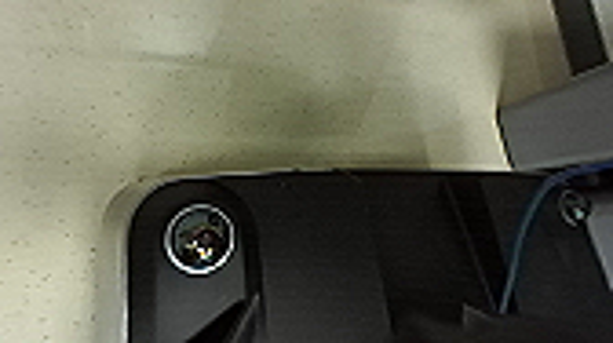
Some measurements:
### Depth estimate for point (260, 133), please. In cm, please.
That's 64.1 cm.

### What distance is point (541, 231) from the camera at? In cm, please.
That's 46.9 cm.

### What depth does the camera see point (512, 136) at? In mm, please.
Maybe 944 mm.

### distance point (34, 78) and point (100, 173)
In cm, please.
Best guess: 17.1 cm.

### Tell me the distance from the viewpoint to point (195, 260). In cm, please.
The depth is 26.7 cm.

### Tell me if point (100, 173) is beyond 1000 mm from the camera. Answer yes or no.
No

